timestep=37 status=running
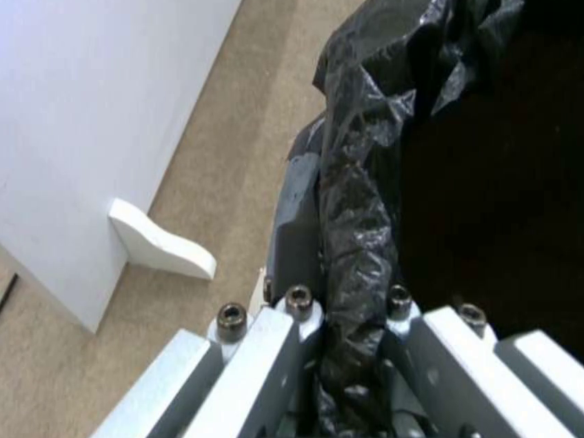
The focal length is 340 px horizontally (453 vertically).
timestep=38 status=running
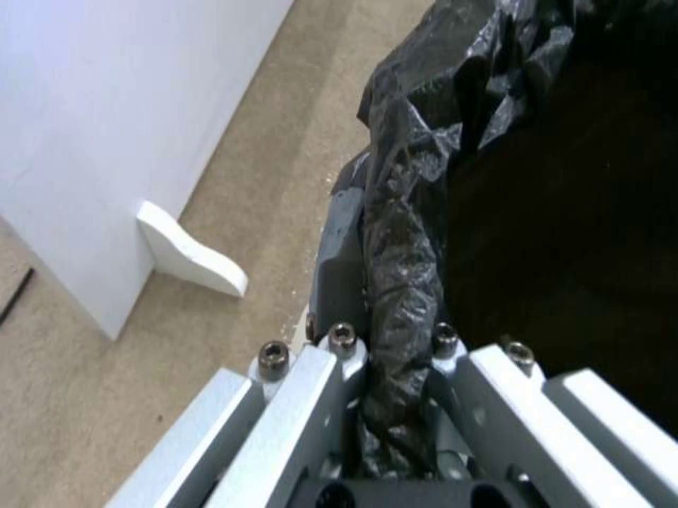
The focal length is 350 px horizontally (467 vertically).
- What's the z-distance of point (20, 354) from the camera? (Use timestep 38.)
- About 46.9 centimetres
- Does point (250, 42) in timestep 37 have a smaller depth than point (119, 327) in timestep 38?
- No
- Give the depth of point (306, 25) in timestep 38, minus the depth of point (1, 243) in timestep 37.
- 51.5 centimetres
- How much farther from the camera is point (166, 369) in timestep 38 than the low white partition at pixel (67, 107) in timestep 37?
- 10.0 centimetres
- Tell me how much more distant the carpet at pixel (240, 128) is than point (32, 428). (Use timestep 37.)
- About 23.7 centimetres
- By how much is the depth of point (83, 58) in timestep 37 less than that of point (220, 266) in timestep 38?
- 11.4 centimetres
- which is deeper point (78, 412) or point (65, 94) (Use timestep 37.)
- Point (78, 412)
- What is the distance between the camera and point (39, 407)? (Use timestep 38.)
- About 44.5 centimetres
